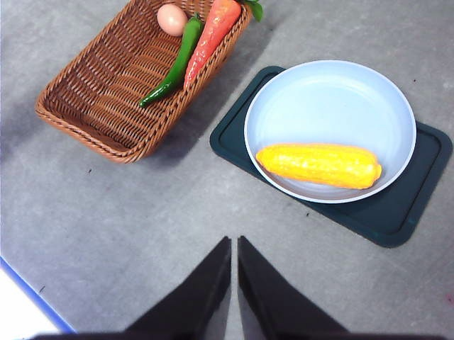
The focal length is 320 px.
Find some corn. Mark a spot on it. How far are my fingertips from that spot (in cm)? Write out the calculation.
Where the fingertips would meet: at (235, 245), depth ≈ 12.3 cm
Corn: at (333, 164), depth ≈ 34.5 cm
Ahead = object depth - fingertip depth = 34.5 - 12.3 = 22.2 cm
Right of the fingertips ≈ 10.8 cm
Down from the fingertips ≈ -3.4 cm
Total distance = √(ahead² + right² + down²) = √(22.2² + 10.8² + (-3.4)²) = 24.9 cm
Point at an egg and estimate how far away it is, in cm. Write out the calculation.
Location: (172, 19)
Edge pixels: (156, 13), (184, 24)
Size in the image = √((184 - 156)² + (24 - 13)²) = 30 px
True size ≈ 4.8 cm
Depth = focal length · true size / size in the image = 320 · 4.8 / 30 = 51.2 cm
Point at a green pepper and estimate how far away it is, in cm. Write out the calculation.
Location: (174, 78)
Edge pixels: (156, 99), (202, 22)
Size in the image = √((202 - 156)² + (99 - 22)²) = 90 px
True size ≈ 13.8 cm
Depth = focal length · true size / size in the image = 320 · 13.8 / 90 = 49.1 cm
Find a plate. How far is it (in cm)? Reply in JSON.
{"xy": [336, 102], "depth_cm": 42.4}
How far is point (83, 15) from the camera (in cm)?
60.2
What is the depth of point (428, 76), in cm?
42.9
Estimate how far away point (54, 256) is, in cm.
40.3
